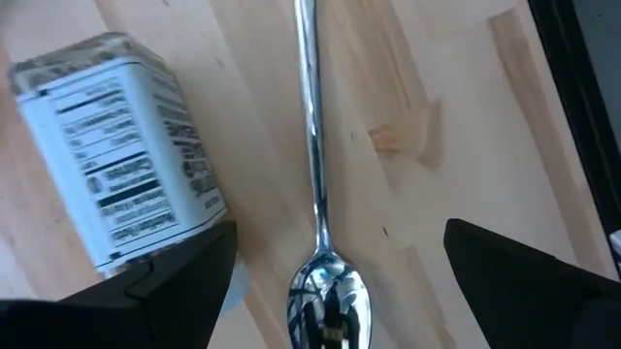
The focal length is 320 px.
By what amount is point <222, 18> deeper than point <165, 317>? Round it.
3 inches
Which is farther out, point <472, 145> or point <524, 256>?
point <472, 145>
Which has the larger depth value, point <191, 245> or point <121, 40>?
point <121, 40>
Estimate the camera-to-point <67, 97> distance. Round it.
4 inches
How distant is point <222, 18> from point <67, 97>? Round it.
3 inches
